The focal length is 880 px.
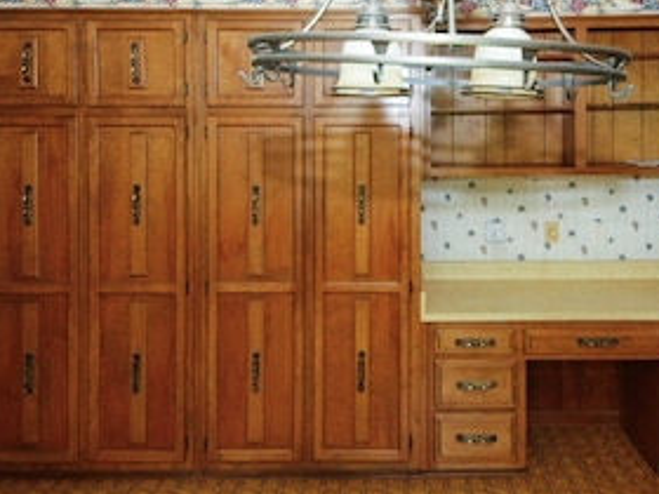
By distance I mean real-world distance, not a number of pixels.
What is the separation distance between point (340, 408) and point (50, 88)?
187cm

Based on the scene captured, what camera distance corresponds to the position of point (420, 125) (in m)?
3.85

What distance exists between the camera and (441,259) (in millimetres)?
4467

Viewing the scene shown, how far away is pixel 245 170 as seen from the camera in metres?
3.91

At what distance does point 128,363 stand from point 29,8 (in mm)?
1590

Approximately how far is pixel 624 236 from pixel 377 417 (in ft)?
5.24

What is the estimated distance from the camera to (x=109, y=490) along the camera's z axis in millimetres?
3903

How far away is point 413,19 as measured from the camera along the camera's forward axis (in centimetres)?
381

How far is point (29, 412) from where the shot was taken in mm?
4059

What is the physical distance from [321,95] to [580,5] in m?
1.26

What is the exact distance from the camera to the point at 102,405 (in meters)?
4.03

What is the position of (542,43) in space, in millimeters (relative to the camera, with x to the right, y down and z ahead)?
(313, -298, 1267)

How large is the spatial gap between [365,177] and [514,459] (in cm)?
141

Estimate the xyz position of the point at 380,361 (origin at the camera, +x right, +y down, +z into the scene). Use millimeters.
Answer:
(232, 509, 3911)

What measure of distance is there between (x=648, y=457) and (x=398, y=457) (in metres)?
1.15

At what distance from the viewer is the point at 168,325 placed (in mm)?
3984

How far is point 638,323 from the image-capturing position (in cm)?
365

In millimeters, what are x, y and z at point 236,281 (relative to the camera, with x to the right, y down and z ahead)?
(-399, 152, 3946)
